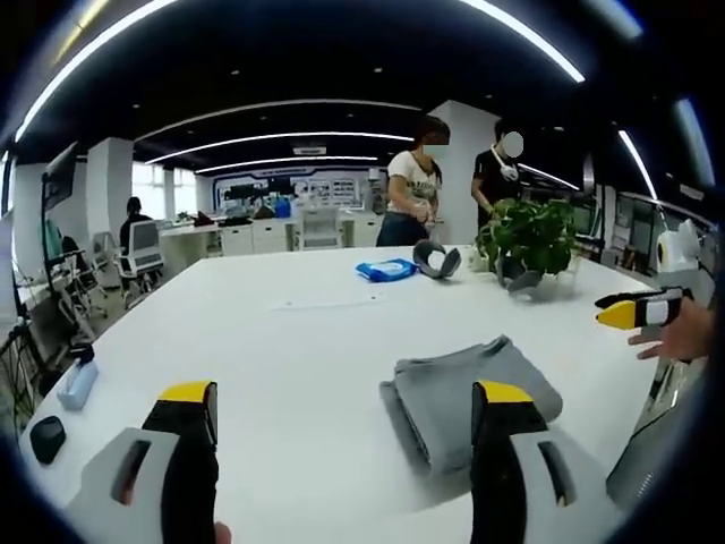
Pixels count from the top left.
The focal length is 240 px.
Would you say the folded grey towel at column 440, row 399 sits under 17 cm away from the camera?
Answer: No.
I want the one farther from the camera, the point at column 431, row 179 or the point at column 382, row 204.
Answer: The point at column 382, row 204.
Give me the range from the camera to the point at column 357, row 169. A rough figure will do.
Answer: Roughly 561 cm.
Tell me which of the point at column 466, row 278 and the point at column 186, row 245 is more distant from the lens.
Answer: The point at column 186, row 245.
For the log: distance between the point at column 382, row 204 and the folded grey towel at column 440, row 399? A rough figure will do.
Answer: Roughly 354 cm.
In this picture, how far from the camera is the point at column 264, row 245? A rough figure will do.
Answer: Roughly 267 cm.
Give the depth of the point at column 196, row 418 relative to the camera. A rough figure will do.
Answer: Roughly 6 cm.
